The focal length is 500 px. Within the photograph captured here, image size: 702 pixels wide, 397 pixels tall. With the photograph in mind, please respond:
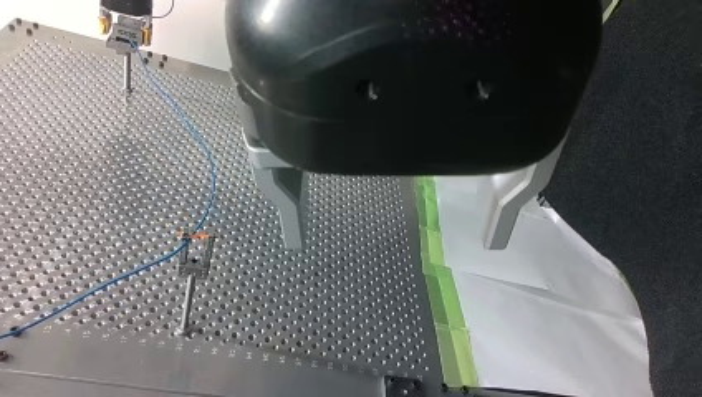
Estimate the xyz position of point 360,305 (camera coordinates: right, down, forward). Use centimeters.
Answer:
(0.5, 12.8, 70.8)

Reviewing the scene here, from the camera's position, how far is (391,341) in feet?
2.22

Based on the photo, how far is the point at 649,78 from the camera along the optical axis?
87.5cm

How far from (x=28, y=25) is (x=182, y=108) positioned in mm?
361

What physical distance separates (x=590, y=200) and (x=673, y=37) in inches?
12.53

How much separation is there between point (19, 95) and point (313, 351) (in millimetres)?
641

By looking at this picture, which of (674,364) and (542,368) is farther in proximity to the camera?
(674,364)

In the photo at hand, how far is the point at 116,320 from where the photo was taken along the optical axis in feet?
1.91

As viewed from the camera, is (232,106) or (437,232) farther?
(232,106)

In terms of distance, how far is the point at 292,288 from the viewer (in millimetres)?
693

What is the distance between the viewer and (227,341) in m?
0.60

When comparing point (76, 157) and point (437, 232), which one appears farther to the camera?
point (437, 232)

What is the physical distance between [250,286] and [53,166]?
1.123ft

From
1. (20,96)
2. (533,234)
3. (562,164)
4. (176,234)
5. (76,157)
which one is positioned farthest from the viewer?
(562,164)

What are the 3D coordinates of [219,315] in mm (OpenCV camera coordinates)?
(-171, 126, 629)

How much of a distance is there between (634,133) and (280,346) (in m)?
0.72

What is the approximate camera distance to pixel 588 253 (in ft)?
3.20

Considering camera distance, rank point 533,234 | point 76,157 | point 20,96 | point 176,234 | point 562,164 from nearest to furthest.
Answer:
1. point 176,234
2. point 76,157
3. point 20,96
4. point 533,234
5. point 562,164

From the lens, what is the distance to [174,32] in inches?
39.77

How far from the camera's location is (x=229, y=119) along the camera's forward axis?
0.94 meters

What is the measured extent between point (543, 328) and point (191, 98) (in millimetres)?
744

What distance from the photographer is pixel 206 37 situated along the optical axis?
1.02 metres

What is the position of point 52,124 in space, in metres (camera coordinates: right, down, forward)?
(-0.476, -0.140, 0.790)
